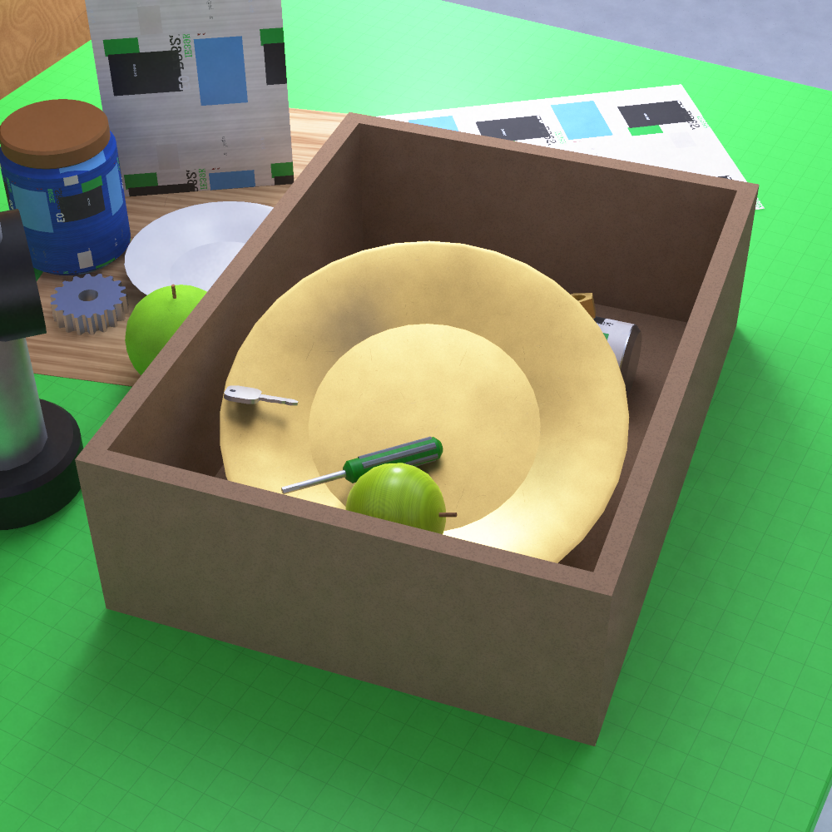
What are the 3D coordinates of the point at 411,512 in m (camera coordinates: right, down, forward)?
(-0.003, 0.053, 0.839)

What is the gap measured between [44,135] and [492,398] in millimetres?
413

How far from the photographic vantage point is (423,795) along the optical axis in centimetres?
80.5

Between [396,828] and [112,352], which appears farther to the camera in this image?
[112,352]

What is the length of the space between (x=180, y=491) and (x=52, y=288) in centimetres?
39.6

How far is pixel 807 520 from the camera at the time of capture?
37.76 inches

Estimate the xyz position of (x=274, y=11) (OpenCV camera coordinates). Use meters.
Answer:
(-0.108, -0.309, 1.161)

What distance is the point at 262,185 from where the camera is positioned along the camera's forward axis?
125.9 centimetres

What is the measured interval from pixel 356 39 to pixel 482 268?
1.883ft

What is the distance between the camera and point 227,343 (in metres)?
0.961

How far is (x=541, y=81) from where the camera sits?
1394mm

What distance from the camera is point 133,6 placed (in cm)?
114.4

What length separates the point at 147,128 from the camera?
1.212 m

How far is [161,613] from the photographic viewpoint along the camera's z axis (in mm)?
891

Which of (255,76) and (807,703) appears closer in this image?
(807,703)

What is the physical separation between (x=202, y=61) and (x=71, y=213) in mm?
163

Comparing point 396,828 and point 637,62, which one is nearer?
point 396,828

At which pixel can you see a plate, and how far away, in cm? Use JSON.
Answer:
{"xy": [443, 378], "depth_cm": 94.1}

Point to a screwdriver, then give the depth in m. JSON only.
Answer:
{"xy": [371, 460], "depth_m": 0.894}
